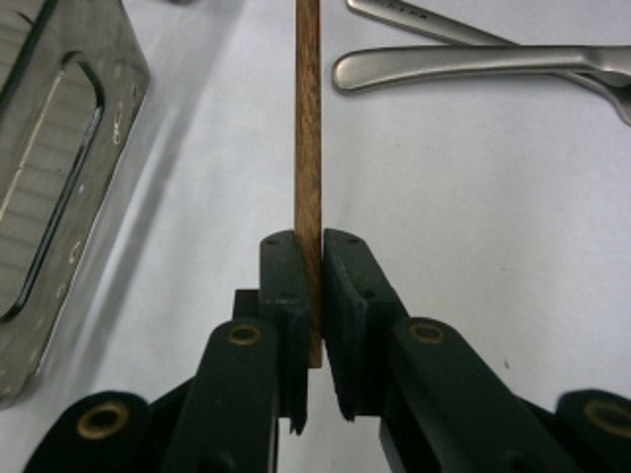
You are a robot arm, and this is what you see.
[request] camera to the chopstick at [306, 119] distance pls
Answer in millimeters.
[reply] 92 millimetres.
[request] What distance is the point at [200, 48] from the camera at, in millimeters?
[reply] 189 millimetres.
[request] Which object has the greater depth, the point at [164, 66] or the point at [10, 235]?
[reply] The point at [164, 66].
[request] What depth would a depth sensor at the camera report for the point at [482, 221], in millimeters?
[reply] 189 millimetres.
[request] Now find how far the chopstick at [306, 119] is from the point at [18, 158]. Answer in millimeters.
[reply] 78 millimetres.
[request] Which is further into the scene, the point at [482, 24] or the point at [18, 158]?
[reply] The point at [482, 24].
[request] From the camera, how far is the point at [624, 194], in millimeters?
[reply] 200 millimetres.
